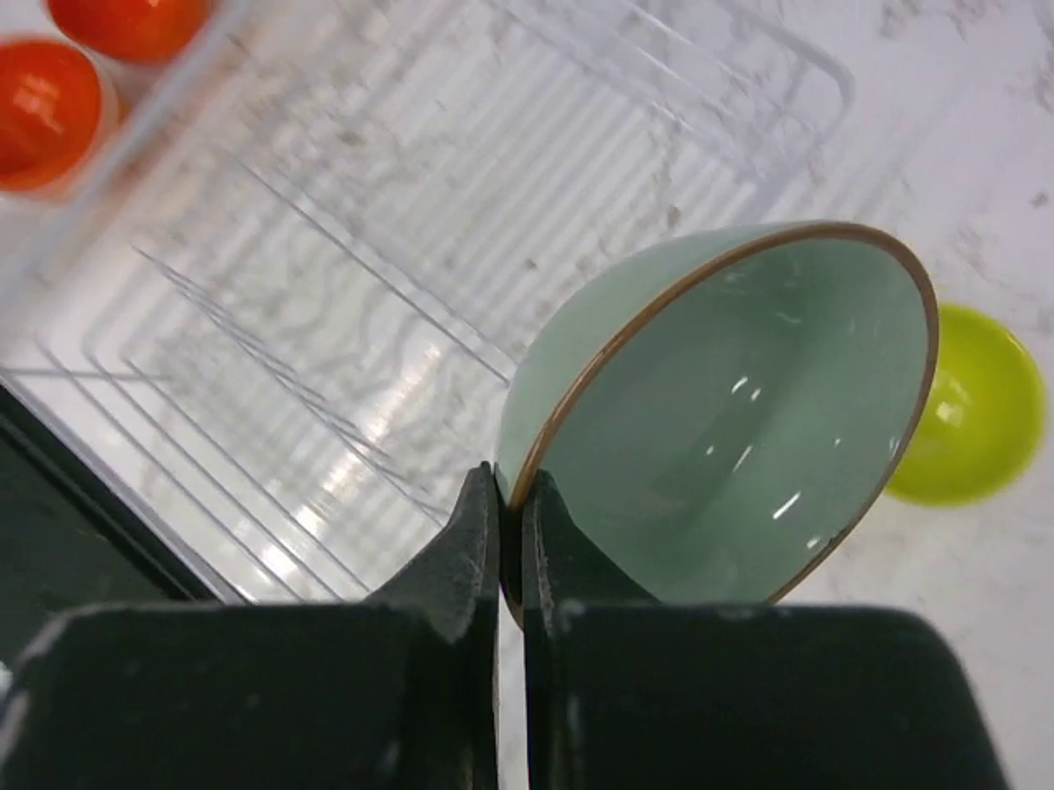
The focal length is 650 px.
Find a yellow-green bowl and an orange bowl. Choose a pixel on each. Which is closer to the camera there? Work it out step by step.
Yellow-green bowl: pixel (979, 432), depth ≈ 36.6 cm
Orange bowl: pixel (60, 111), depth ≈ 45.6 cm
Compare the depths: 36.6 < 45.6
Closer: yellow-green bowl
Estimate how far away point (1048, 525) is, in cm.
38.2
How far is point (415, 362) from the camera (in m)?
0.44
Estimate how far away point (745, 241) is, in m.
0.12
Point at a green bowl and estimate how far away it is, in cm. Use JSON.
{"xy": [715, 404], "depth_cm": 18.7}
